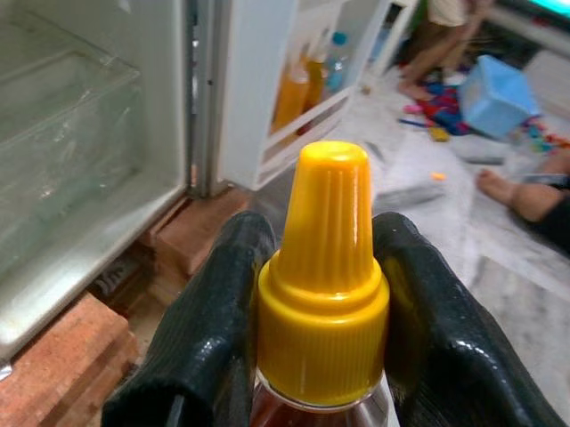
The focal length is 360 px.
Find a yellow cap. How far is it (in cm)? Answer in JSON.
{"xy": [326, 213], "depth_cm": 6.4}
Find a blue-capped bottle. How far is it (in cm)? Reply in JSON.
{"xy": [333, 62], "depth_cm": 72.4}
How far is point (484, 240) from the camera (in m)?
1.129
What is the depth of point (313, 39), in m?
0.660
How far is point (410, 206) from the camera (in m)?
1.144
